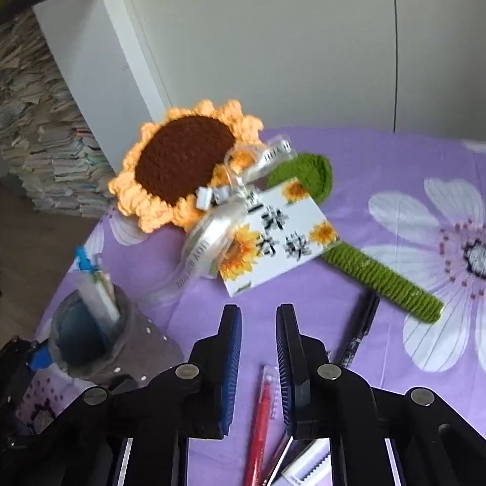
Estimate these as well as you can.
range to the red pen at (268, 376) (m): 0.218
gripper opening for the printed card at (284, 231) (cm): 9.5
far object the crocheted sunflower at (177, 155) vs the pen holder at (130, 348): crocheted sunflower
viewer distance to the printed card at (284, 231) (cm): 27.7
